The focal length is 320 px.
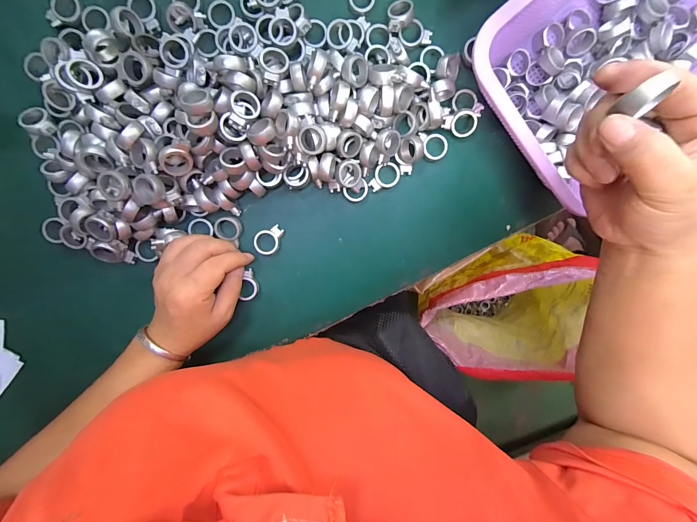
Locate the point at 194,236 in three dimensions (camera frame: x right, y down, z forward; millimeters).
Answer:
(-145, -23, 299)

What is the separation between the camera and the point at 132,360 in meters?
0.304

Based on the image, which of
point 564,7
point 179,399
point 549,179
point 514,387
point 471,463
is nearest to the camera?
point 471,463

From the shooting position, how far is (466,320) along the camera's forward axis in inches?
27.38

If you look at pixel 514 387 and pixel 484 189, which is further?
pixel 514 387

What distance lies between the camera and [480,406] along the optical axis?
105.6 centimetres

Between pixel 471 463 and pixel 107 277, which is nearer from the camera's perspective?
pixel 471 463

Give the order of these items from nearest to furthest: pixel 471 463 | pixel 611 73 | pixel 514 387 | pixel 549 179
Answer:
pixel 611 73, pixel 471 463, pixel 549 179, pixel 514 387

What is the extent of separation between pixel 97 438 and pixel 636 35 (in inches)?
21.94

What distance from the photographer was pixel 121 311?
0.386 m

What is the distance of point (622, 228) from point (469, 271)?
1.832 ft

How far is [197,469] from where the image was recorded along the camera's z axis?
189mm

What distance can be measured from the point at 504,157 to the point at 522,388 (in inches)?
35.82

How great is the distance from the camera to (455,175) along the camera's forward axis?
1.116 ft

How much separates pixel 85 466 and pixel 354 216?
281 mm

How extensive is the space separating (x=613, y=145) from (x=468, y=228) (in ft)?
0.603

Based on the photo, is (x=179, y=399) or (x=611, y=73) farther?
(x=179, y=399)

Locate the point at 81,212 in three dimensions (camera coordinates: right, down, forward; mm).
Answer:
(-249, -45, 295)

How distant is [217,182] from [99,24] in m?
0.181

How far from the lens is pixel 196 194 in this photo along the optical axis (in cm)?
30.2

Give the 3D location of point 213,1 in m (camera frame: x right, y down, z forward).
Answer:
(-0.127, -0.245, 0.298)

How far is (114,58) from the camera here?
11.36 inches

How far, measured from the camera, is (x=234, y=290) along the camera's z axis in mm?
320
